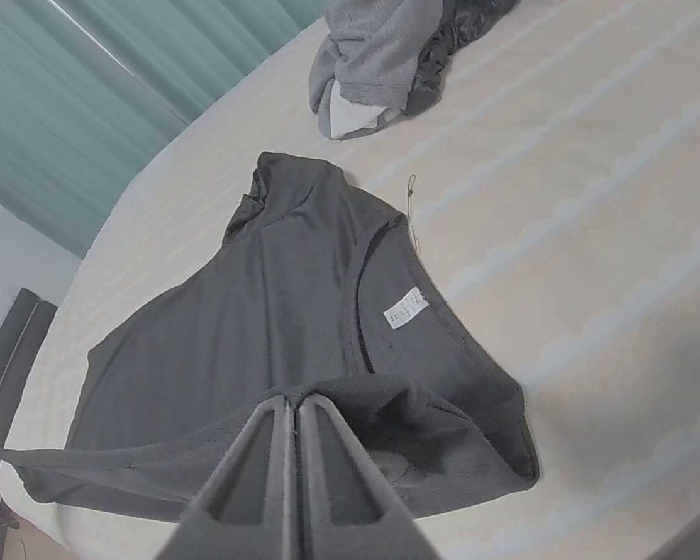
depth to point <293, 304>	0.3 meters
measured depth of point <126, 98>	1.3 meters
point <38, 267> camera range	1.8 meters
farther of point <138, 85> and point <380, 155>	point <138, 85>
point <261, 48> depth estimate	1.3 meters
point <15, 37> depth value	0.8 meters
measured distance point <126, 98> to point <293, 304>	1.8 meters
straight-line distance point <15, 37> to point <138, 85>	0.8 meters
